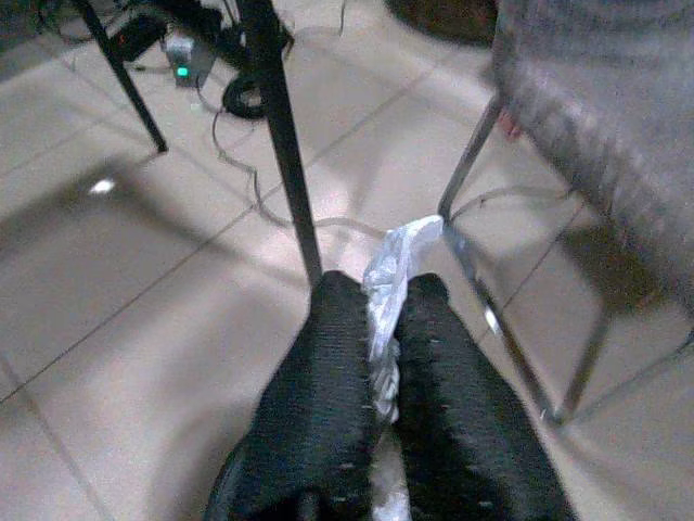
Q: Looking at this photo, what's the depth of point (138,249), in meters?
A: 0.881 m
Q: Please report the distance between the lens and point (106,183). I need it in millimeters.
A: 978 mm
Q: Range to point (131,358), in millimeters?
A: 763 mm
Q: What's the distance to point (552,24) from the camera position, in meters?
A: 0.509 m
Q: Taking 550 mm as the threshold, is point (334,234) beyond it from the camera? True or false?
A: true
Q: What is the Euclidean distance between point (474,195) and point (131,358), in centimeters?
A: 72.8 cm
